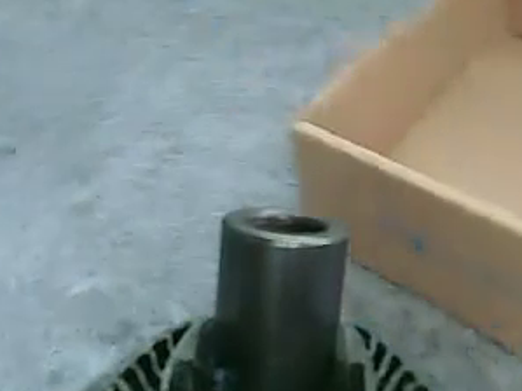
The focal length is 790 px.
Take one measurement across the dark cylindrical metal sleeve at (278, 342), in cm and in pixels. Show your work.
Actual size ≈ 2.1 cm
Opposite edges: (206, 332), (338, 351)
Size in pixels = √((338 - 206)² + (351 - 332)²) = 133 px
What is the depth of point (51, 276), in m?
0.275
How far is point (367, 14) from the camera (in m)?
0.377
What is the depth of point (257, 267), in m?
0.114
